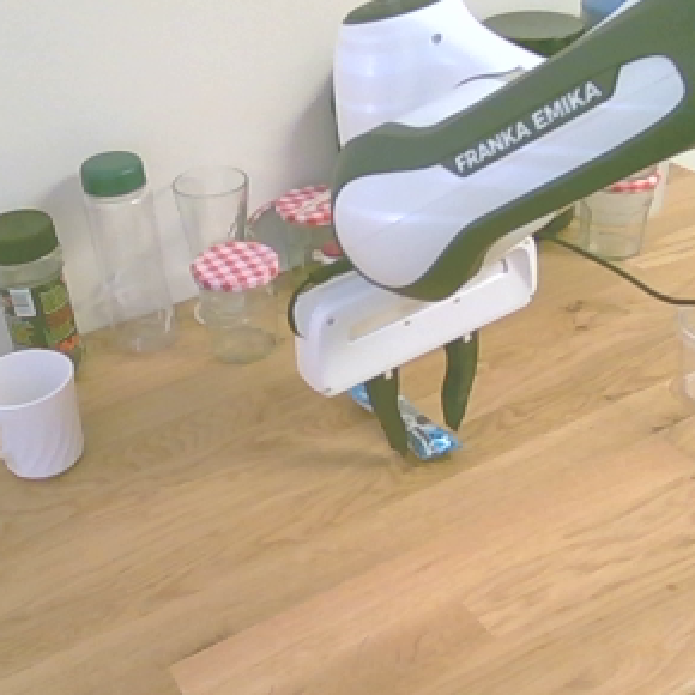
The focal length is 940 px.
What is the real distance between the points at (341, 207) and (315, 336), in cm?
15.5
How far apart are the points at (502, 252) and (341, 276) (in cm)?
15.9
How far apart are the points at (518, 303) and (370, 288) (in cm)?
14.3
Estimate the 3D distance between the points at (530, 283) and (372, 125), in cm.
21.1
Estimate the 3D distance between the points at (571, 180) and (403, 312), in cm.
26.9
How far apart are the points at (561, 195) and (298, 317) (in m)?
0.26
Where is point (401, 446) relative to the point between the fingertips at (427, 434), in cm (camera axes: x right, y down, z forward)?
-2.5, 0.9, -2.6
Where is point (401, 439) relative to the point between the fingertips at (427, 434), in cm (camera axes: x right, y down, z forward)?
-2.5, 0.3, -3.0
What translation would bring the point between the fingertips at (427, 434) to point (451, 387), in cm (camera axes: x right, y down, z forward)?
1.8, -4.0, -1.1
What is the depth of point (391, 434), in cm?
74.1
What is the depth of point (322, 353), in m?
0.65
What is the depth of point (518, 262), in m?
0.70
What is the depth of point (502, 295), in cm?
71.3
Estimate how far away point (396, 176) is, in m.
0.47
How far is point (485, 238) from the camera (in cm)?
46.0
